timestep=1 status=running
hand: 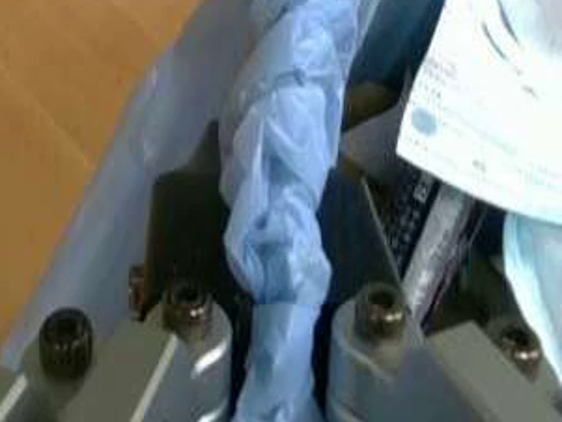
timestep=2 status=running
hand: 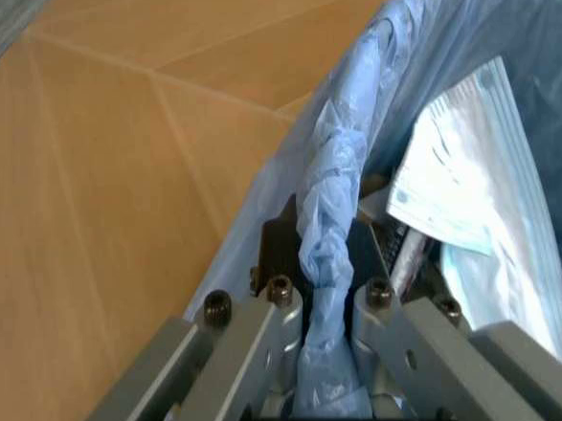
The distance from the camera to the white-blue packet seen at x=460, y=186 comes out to 7.2 inches.
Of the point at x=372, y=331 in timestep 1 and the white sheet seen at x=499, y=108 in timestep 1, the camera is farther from the white sheet seen at x=499, y=108 in timestep 1.
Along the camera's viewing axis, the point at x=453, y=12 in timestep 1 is 6.9 inches out.
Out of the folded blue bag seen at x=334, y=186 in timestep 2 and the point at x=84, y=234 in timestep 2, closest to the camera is the folded blue bag seen at x=334, y=186 in timestep 2.
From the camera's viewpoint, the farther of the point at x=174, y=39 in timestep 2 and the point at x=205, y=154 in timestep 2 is the point at x=174, y=39 in timestep 2.
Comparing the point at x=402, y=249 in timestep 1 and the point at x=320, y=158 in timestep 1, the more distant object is the point at x=402, y=249 in timestep 1.
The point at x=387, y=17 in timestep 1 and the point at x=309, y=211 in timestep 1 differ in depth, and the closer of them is the point at x=309, y=211 in timestep 1.
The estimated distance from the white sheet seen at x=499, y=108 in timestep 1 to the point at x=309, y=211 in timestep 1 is 4.0 inches.
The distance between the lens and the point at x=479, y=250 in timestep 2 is 7.1 inches.
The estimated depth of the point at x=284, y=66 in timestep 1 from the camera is 4.2 inches.
